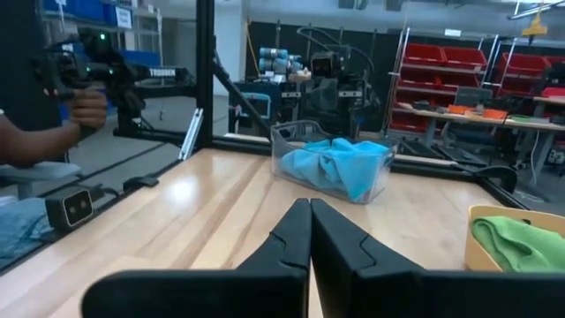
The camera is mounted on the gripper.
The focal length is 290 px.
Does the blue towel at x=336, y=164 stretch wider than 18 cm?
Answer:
no
